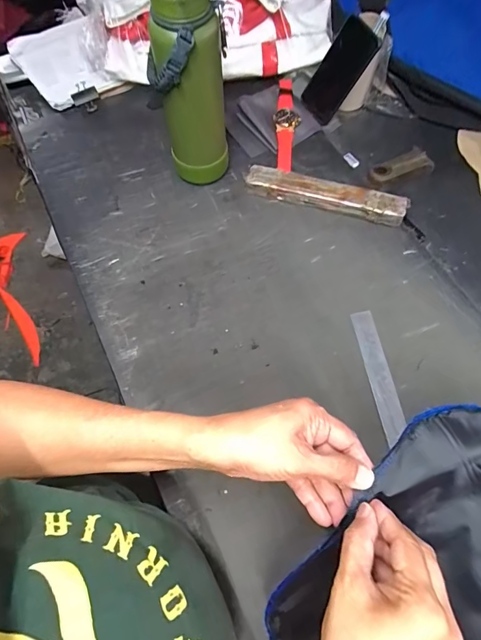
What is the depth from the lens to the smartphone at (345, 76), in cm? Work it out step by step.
Opposite edges: (368, 26), (310, 113)
Actual span parallel to the image plane ≈ 18.6 cm
Span in the image = √((368 - 310)² + (113 - 26)²) = 105 px
Focal length ≈ 390 px
Depth = focal length × actual span / span in the image = 390 × 18.6 / 105 = 69.1 cm
